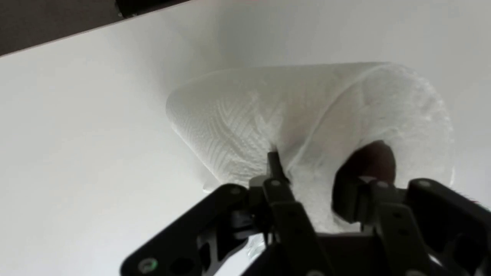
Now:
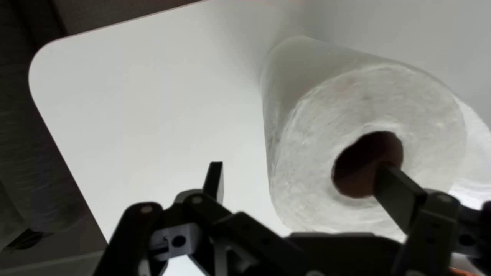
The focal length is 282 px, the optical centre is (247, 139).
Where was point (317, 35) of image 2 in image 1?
[235, 54]
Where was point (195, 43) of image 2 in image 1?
[103, 69]
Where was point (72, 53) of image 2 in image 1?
out of view
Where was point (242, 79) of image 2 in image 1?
[161, 104]
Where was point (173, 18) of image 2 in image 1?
[73, 43]
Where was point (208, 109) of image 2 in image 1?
[127, 140]
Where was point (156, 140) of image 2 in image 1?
[70, 180]
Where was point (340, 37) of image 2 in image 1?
[258, 55]
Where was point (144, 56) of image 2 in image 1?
[43, 87]
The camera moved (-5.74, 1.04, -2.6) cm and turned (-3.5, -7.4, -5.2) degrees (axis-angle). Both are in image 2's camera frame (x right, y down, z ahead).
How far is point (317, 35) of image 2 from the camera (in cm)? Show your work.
Same point in image 1: (235, 54)
Lens distortion: small
Corrected for the turn = (235, 54) rotated by (3.5, 7.4, 5.2) degrees = (280, 35)
Parallax in x = 280 - 317 = -37 px
Pixels from centre = 280 - 247 = 33 px
Depth = (focal length * move right - pixels from centre * move ahead) / parallax = (282 * (-5.74) - 33 * (-2.6)) / (-37) = (-1618.68 - (-85.8)) / (-37) = -1532.88 / (-37) = 41.4 cm
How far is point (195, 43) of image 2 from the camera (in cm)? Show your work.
Same point in image 1: (103, 69)
Lens distortion: small
Corrected for the turn = (103, 69) rotated by (3.5, 7.4, 5.2) degrees = (151, 44)
Parallax in x = 151 - 195 = -44 px
Pixels from centre = 151 - 247 = -96 px
Depth = (focal length * move right - pixels from centre * move ahead) / parallax = (282 * (-5.74) - (-96) * (-2.6)) / (-44) = (-1618.68 - 249.6) / (-44) = -1868.28 / (-44) = 42.5 cm
